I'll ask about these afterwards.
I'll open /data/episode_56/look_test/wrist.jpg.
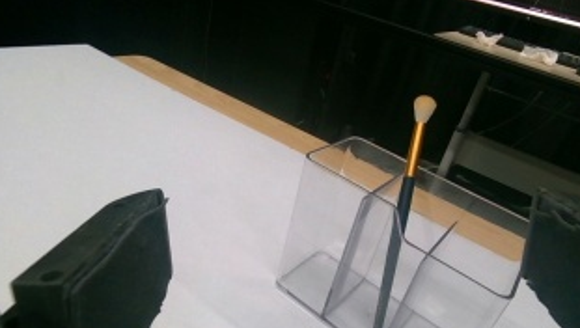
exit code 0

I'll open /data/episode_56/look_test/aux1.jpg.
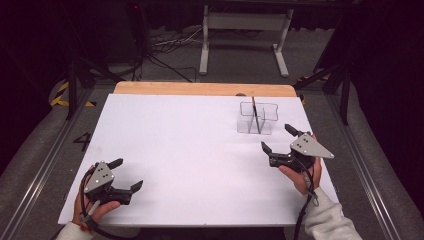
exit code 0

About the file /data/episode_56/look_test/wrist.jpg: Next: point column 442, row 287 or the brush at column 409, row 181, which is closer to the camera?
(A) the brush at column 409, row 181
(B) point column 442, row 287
(B) point column 442, row 287
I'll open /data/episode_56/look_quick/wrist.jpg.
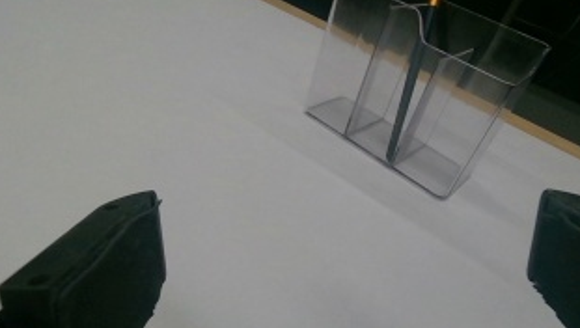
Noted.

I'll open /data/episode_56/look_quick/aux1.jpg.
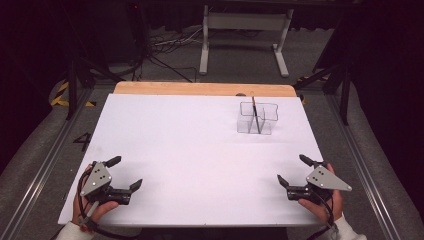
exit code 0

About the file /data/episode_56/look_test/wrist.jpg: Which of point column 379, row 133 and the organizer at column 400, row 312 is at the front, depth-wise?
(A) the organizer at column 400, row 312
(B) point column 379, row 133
(A) the organizer at column 400, row 312
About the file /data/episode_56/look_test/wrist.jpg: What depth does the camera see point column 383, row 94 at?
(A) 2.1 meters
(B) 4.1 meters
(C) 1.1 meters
(A) 2.1 meters
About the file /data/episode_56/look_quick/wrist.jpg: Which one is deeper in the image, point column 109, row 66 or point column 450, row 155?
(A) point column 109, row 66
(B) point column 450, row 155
(A) point column 109, row 66
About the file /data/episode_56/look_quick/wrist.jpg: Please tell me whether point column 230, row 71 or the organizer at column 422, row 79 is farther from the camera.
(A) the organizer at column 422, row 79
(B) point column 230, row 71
(B) point column 230, row 71
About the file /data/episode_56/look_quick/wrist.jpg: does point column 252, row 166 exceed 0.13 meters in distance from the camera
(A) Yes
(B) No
(A) Yes
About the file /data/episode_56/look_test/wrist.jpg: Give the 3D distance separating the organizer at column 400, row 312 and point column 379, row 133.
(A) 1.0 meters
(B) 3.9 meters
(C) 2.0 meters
(C) 2.0 meters
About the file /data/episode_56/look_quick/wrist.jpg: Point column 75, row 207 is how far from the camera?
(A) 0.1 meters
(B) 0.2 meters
(B) 0.2 meters
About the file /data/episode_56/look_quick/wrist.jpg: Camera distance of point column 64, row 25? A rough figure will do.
0.3 meters
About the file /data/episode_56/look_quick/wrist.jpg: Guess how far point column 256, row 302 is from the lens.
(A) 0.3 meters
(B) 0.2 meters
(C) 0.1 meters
(B) 0.2 meters
